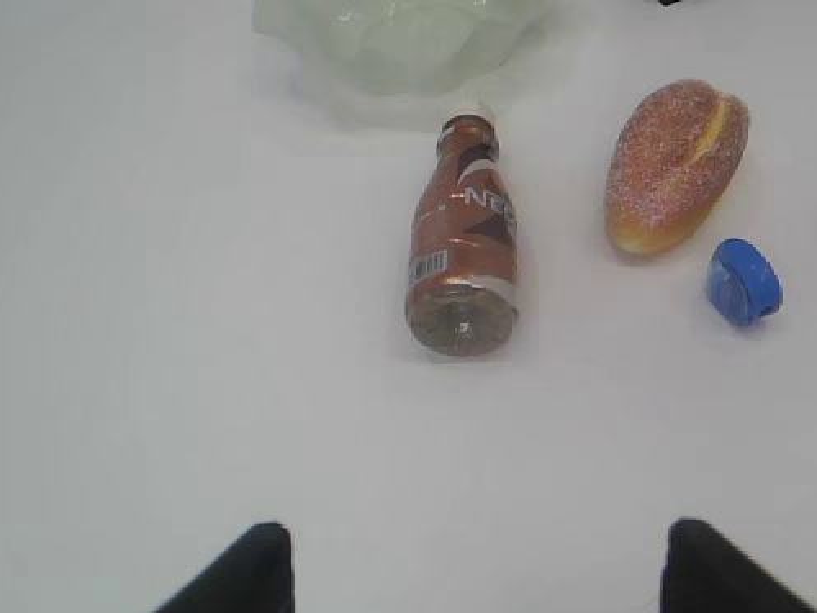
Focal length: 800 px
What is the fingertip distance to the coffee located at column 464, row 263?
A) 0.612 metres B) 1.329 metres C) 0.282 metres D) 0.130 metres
C) 0.282 metres
